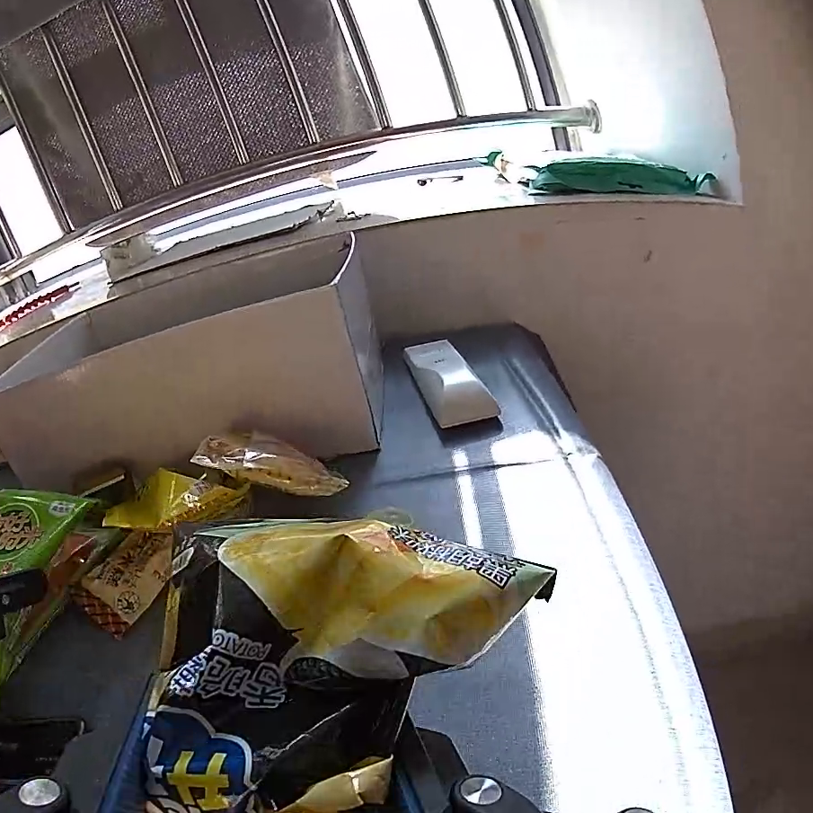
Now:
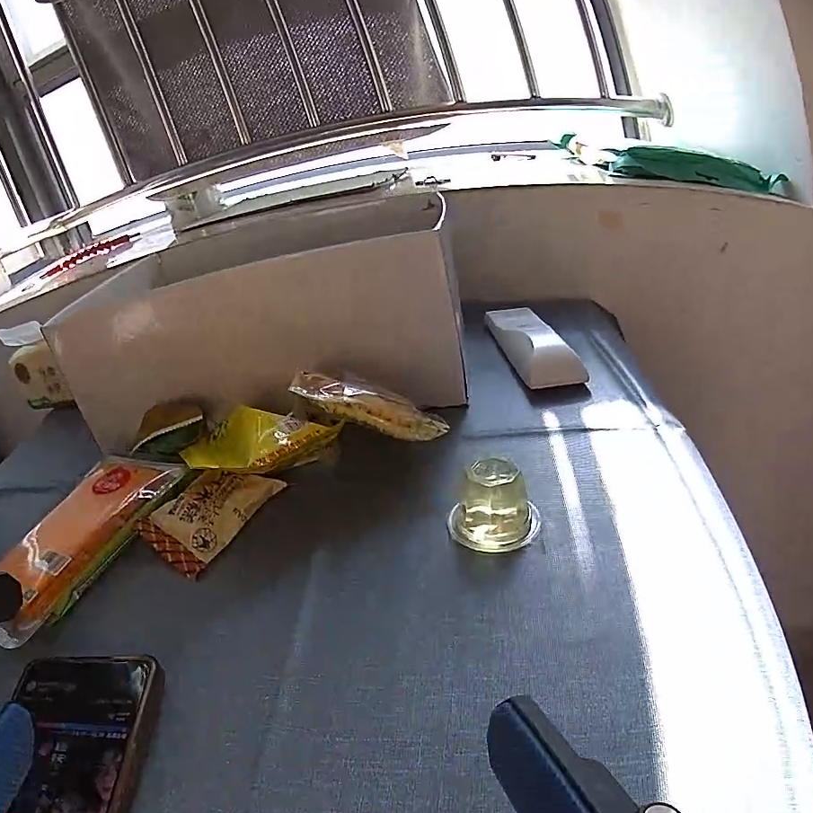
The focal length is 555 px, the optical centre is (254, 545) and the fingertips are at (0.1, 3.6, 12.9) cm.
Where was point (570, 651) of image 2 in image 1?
[463, 682]
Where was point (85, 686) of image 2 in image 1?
[27, 745]
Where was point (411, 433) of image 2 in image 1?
[312, 490]
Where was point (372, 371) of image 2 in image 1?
[282, 427]
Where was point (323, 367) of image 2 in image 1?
[235, 428]
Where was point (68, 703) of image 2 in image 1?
[13, 761]
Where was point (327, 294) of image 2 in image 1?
[237, 354]
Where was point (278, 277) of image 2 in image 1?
[190, 341]
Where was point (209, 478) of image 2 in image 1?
[133, 542]
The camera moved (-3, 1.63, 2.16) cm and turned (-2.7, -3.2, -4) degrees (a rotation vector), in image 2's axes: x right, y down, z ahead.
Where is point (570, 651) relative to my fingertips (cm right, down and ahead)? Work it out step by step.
Match in image 1: (463, 682)
Lens distortion: too large to triangulate
Depth ≈ 18.9 cm
Right of the camera ≈ 12.4 cm
Down from the camera ≈ 4.2 cm
Offset = (right, down, depth) - fingertips = (12.4, 4.2, 18.9) - (0.1, 3.6, 12.9) = (12.3, 0.6, 6.0) cm
Would the fingertips close on that exact spot? no
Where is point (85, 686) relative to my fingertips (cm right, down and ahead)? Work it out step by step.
Match in image 1: (27, 745)
Lens distortion: too large to triangulate
Depth ≈ 23.4 cm
Right of the camera ≈ -7.6 cm
Down from the camera ≈ 6.3 cm
Offset = (right, down, depth) - fingertips = (-7.6, 6.3, 23.4) - (0.1, 3.6, 12.9) = (-7.7, 2.7, 10.5) cm
Would the fingertips close on that exact spot? no
